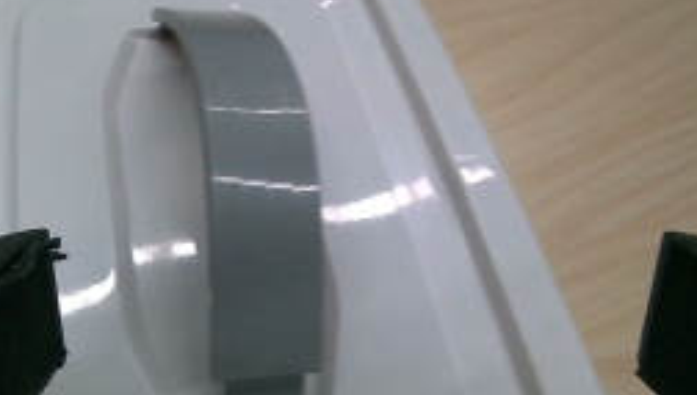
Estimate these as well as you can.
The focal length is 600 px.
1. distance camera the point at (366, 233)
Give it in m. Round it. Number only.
0.17
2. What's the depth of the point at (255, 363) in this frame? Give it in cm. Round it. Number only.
12
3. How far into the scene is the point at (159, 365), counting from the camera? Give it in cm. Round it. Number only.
14
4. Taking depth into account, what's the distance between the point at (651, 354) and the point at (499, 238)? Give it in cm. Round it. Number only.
8
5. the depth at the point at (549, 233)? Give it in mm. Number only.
188
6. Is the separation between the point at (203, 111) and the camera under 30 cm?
yes
